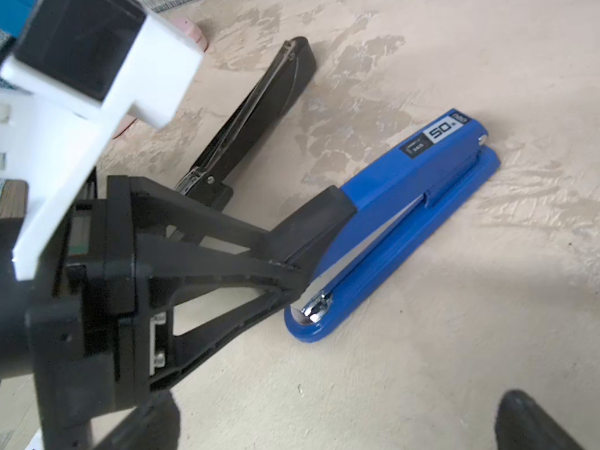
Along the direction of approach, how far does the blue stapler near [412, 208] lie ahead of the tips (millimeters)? 134
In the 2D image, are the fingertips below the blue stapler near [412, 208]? yes
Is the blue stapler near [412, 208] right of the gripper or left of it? right
